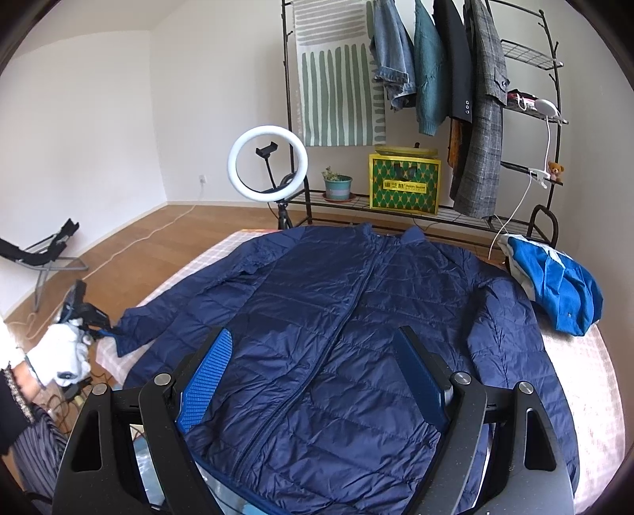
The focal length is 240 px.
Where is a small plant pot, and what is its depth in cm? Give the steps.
Pixel: (337, 190)
Opposite edges: (325, 187), (350, 187)
Size in the image = 350 − 325 = 25 px
Actual size ≈ 12.8 cm
Distance from the camera = focal length × actual size ÷ size in the image = 240 × 12.8 ÷ 25 = 122.9 cm
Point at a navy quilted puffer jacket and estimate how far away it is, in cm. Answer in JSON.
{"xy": [313, 422], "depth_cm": 24.1}
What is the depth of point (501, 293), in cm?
35.1
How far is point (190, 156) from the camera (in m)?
2.050
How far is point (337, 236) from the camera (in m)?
0.669
